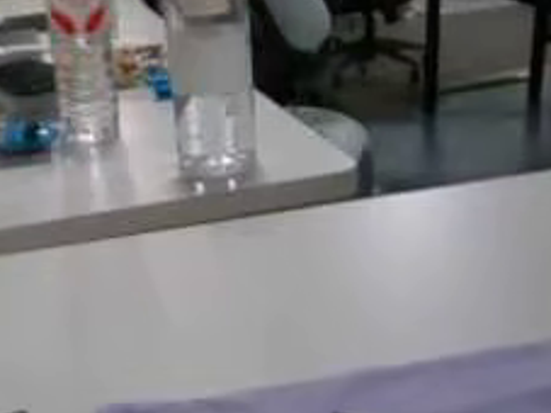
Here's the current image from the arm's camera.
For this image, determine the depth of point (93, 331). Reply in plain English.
The camera is 45.1 cm from point (93, 331).
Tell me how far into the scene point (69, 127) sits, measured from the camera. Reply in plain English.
Somewhere near 77.2 cm.
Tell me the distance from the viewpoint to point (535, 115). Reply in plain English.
I'd say 317.8 cm.
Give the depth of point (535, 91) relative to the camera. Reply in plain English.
Somewhere near 339.4 cm.
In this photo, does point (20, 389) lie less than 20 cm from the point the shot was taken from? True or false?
false
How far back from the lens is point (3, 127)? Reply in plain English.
The depth is 77.2 cm.
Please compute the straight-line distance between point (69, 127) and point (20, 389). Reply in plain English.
The distance is about 41.9 cm.
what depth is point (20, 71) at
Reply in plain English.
94.4 cm from the camera.
